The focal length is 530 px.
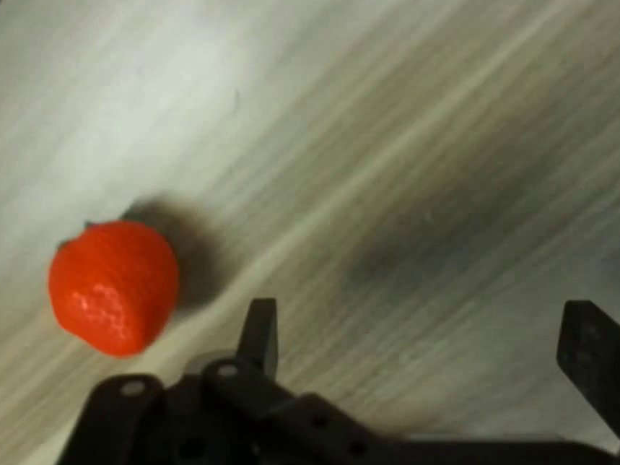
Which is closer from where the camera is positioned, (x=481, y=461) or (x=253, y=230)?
(x=481, y=461)

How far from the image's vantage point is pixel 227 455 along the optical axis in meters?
0.12

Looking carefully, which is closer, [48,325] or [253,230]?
[253,230]

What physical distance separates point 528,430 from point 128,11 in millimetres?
219

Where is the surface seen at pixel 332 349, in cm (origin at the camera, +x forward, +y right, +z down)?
(21.4, 0.9, 4.8)

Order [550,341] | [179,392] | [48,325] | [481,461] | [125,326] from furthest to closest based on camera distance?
[48,325] → [550,341] → [125,326] → [179,392] → [481,461]

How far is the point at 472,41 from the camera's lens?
0.17 m

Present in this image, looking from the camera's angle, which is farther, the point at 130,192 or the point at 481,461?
the point at 130,192

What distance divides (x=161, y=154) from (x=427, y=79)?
0.321ft

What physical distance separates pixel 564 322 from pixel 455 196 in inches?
2.20

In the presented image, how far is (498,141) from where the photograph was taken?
178 millimetres

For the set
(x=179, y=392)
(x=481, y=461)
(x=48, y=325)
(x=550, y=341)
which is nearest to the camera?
(x=481, y=461)

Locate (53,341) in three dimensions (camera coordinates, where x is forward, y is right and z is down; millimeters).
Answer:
(230, -111, 47)

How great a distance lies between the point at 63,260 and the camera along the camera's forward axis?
0.578ft

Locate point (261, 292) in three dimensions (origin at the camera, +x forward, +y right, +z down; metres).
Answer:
(0.209, -0.019, 0.024)

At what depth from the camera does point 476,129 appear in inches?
7.01

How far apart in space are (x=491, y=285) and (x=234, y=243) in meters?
0.10

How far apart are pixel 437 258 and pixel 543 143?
0.05 m

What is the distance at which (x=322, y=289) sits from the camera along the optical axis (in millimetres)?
205

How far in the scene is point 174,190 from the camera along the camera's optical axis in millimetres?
199

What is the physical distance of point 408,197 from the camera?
18.9 centimetres

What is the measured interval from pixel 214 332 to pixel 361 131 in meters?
0.10

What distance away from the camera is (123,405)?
0.332 ft
